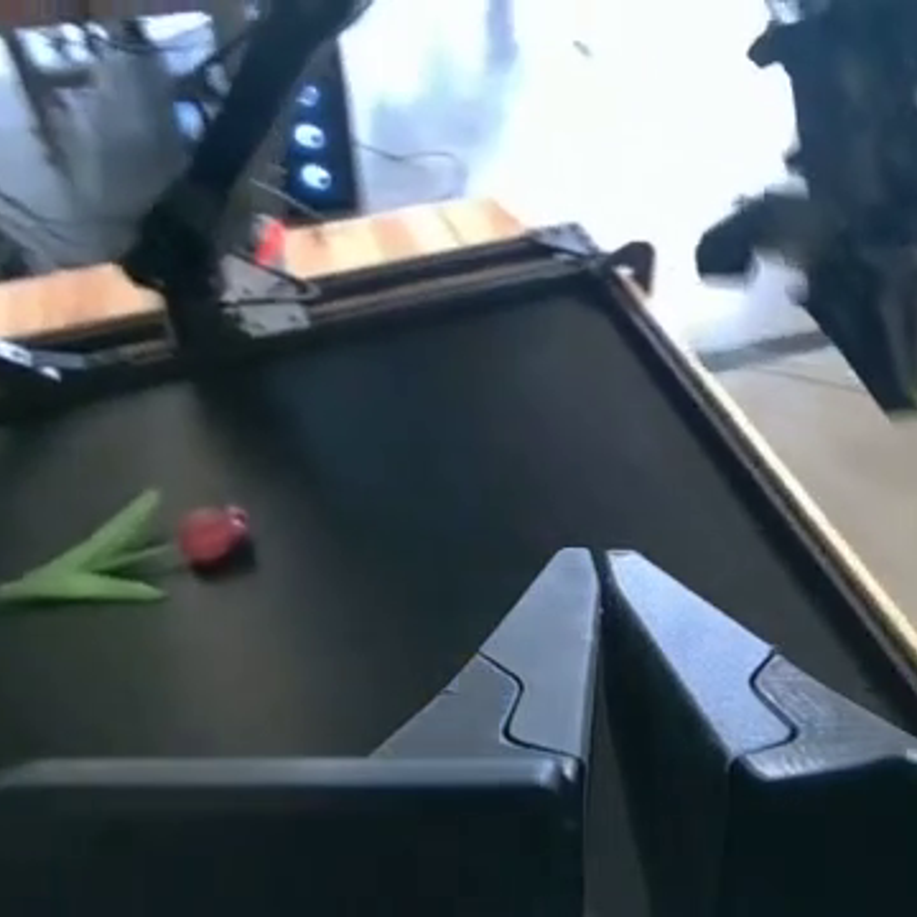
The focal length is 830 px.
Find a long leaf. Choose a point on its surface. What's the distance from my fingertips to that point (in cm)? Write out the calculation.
Where the fingertips would meet: at (615, 593), depth ≈ 10.9 cm
Long leaf: at (123, 533), depth ≈ 58.6 cm
Forward = object depth - fingertip depth = 58.6 - 10.9 = 47.7 cm
Right of the fingertips ≈ -30.3 cm
Down from the fingertips ≈ 3.9 cm
Distance = √(forward² + right² + down²) = √(47.7² + (-30.3)² + 3.9²) = 56.6 cm
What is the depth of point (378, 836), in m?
0.034
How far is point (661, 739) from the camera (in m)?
0.077
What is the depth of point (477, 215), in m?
0.878
